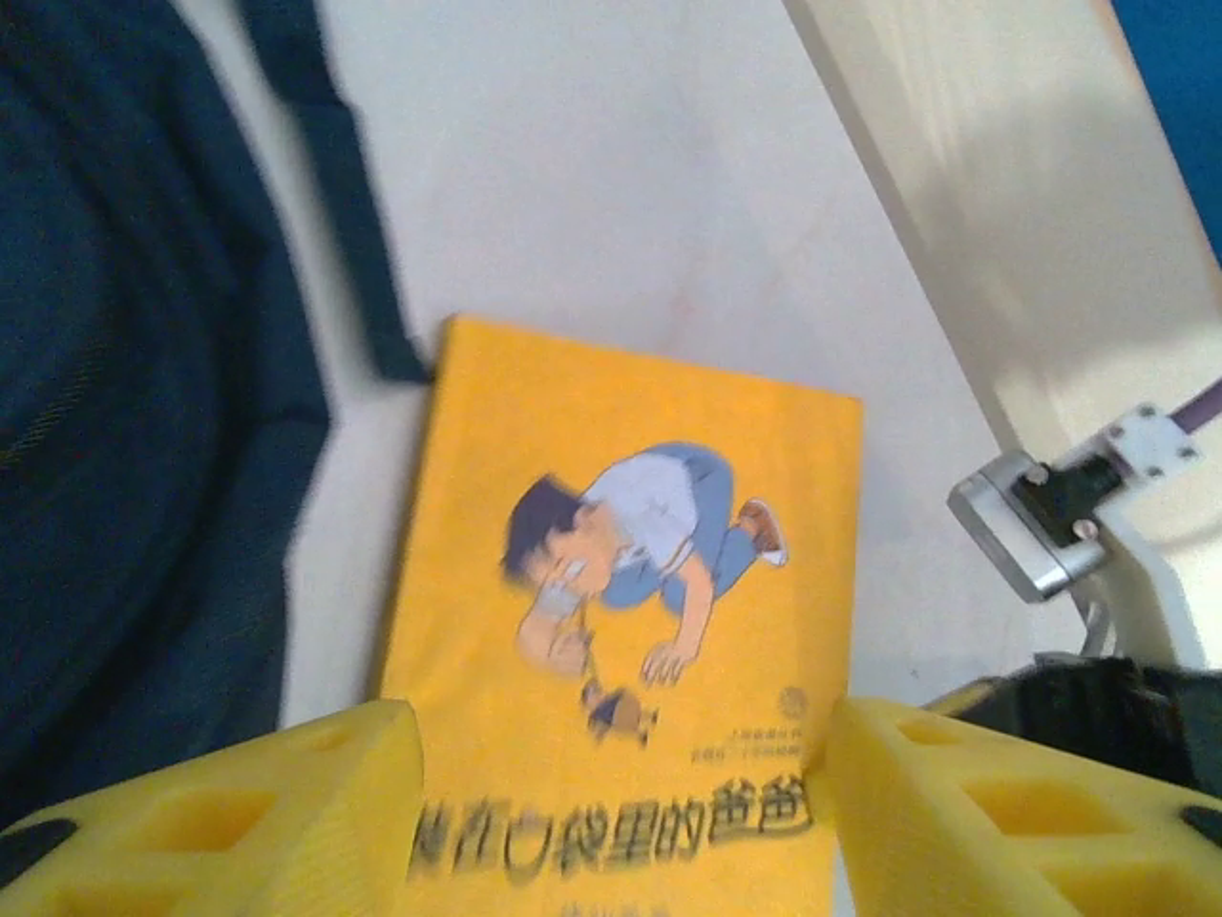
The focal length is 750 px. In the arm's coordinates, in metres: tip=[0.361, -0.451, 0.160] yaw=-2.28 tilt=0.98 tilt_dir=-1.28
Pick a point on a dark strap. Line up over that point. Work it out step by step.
Dark strap: at (281, 27)
Spot straight below the gripper: (303, 724)
Error right in the picture ≈ -0.034 m
Error up in the picture ≈ 0.198 m
Picture right, in the arm's axes = (cos(yaw), sin(yaw)) = (cos(-2.28), sin(-2.28)) = (-0.651, -0.759)
Picture up, in the arm's axes = (-sin(yaw), cos(yaw)) = (0.759, -0.651)
Move = error right × picture right + error up × picture up = -0.034 × (-0.651, -0.759) + 0.198 × (0.759, -0.651) = (0.172, -0.103) m
New position = tip + move = (0.361, -0.451) + (0.172, -0.103) = (0.533, -0.554) m
Length of the move = √(0.172² + (-0.103)²) = 0.200 m
Lined up to begin with (within 0.02 m)? 0.200 ≥ 0.02, so no
